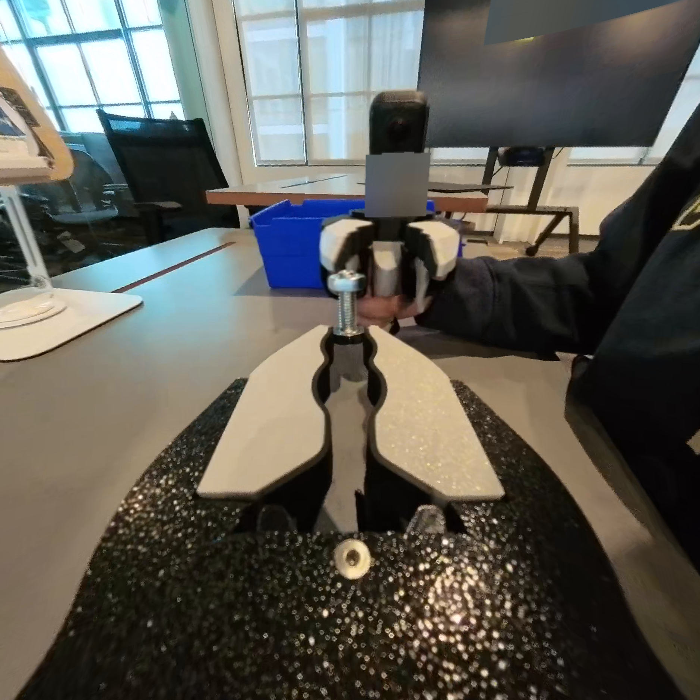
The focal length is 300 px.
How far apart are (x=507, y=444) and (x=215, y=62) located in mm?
4910

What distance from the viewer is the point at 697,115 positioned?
0.215 meters

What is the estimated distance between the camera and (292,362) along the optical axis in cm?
10.3

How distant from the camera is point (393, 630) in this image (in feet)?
0.139

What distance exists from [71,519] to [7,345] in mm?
274

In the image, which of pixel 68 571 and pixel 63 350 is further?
pixel 63 350

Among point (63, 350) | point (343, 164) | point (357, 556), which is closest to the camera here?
point (357, 556)

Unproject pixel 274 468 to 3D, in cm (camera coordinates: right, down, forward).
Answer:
(-1.7, 2.7, 6.8)

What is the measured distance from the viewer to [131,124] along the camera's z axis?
1218 millimetres

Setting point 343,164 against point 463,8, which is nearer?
point 463,8

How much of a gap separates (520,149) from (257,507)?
3.020 metres

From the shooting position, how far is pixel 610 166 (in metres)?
3.150

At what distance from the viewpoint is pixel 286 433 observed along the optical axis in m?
0.077

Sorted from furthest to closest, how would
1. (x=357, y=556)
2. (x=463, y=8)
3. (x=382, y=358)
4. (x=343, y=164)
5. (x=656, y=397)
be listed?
1. (x=343, y=164)
2. (x=463, y=8)
3. (x=656, y=397)
4. (x=382, y=358)
5. (x=357, y=556)

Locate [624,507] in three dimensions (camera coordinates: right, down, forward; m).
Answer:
(0.158, 0.091, 0.174)

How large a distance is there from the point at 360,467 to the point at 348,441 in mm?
23

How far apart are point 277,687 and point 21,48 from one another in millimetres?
6639

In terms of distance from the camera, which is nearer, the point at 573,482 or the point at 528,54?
the point at 573,482

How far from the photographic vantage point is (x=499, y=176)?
337.6 cm

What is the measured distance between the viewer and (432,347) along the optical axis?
322mm

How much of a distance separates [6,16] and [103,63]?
3.970 ft

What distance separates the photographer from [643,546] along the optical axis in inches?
6.14

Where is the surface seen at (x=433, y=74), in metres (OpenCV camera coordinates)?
(0.606, -1.993, 2.176)
